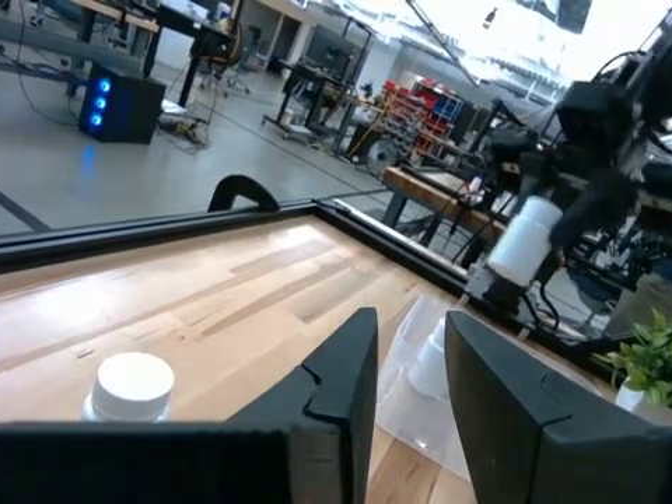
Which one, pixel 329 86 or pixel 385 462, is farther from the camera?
pixel 329 86

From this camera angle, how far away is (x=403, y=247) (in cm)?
87.3

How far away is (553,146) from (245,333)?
0.362 meters

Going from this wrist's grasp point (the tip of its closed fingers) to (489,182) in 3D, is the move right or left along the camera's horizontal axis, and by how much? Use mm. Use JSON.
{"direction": "right", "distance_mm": 153}

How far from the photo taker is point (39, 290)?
39.8 centimetres

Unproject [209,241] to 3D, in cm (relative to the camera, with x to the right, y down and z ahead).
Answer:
(-16.2, -1.4, 60.4)

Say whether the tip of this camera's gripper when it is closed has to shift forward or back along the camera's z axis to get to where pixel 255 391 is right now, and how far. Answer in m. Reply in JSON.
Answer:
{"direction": "forward", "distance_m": 0.275}

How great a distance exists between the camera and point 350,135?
474.3 centimetres

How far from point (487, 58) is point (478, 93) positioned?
1.129ft

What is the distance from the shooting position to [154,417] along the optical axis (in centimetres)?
24.1

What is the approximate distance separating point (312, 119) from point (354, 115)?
0.475m

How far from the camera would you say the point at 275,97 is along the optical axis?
16.241 feet

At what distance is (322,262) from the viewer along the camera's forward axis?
0.689 meters

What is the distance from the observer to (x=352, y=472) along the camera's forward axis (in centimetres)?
7.0

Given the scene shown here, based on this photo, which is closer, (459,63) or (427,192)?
(427,192)

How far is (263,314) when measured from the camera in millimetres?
494

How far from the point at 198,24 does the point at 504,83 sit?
2.879 metres

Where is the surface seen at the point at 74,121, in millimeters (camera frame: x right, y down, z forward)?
(-1904, -959, 3484)

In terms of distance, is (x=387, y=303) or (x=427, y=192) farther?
(x=427, y=192)

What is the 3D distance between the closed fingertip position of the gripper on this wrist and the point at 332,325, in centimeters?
42.7

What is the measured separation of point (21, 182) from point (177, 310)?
243.4 cm

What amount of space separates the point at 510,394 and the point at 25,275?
0.448 meters

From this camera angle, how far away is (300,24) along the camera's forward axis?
4.726 metres

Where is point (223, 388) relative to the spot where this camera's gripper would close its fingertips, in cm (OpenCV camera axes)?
(-11.0, 9.0, 26.5)

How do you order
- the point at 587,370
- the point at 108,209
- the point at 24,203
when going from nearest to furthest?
1. the point at 587,370
2. the point at 24,203
3. the point at 108,209

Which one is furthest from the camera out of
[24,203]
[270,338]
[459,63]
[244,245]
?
[459,63]

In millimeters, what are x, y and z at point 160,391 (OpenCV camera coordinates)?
(-90, 72, 242)
